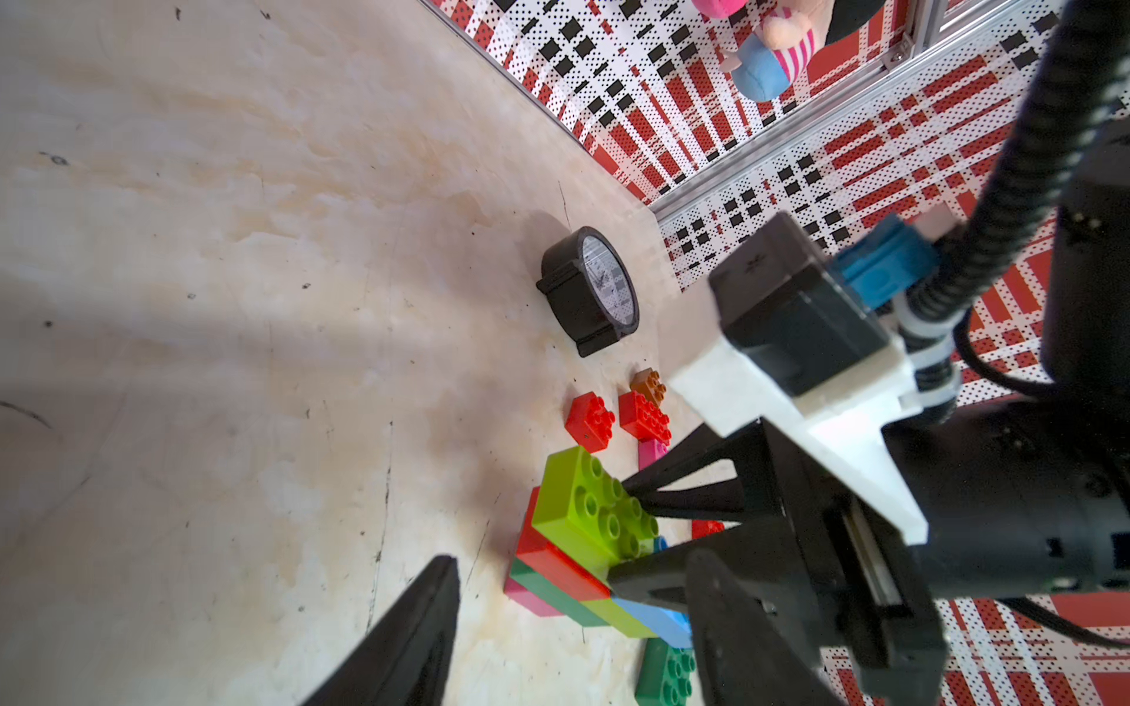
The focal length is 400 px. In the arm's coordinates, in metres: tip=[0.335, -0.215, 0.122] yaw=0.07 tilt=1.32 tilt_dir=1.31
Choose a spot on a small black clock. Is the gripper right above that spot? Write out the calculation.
Small black clock: pixel (590, 290)
Going straight down, the gripper lands at: (340, 620)
Gap right in the picture ~ 0.104 m
Gap up in the picture ~ 0.224 m
Picture right, in the arm's axes = (cos(yaw), sin(yaw)) = (cos(0.07), sin(0.07)) = (0.998, 0.070)
Picture up, in the arm's axes = (-sin(yaw), cos(yaw)) = (-0.070, 0.998)
Move = gap right * picture right + gap up * picture up = 0.104 * (0.998, 0.070) + 0.224 * (-0.070, 0.998) = (0.088, 0.231) m
New position = tip + move = (0.335, -0.215) + (0.088, 0.231) = (0.423, 0.016) m
Length of the move = sqrt(0.088**2 + 0.231**2) = 0.247 m
Lined up (within 0.02 m)? 0.247 >= 0.02, so no
